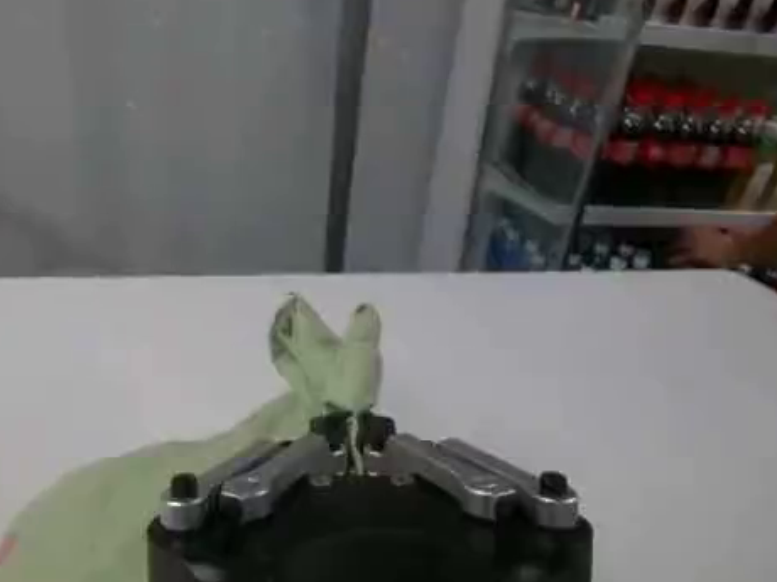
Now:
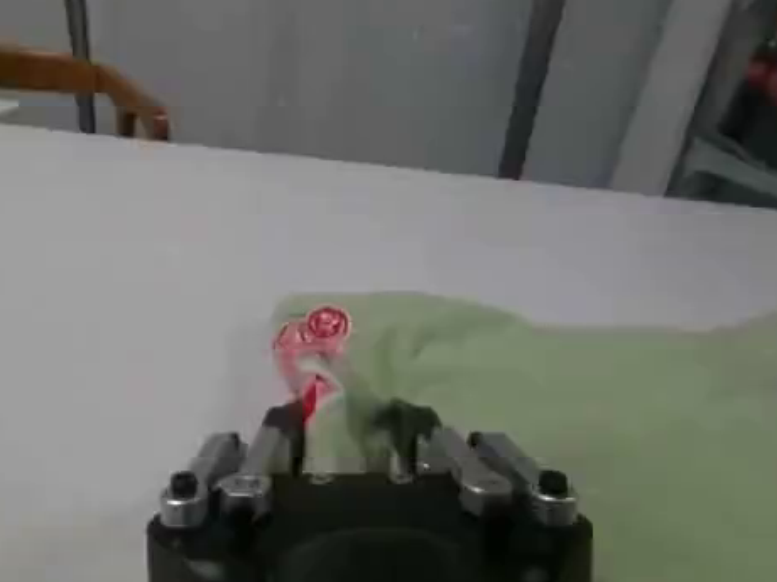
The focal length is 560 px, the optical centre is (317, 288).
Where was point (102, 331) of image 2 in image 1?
out of view
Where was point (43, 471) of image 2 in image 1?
out of view
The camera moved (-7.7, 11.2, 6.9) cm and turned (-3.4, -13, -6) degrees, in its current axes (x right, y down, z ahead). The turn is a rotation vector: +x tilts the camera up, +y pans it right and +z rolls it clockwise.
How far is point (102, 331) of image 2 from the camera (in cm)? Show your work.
Match in image 1: out of view, so can't triangulate
Depth by eye ≈ 25.5 cm
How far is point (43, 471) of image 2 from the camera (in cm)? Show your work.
Match in image 1: out of view, so can't triangulate
Depth by eye ≈ 18.5 cm
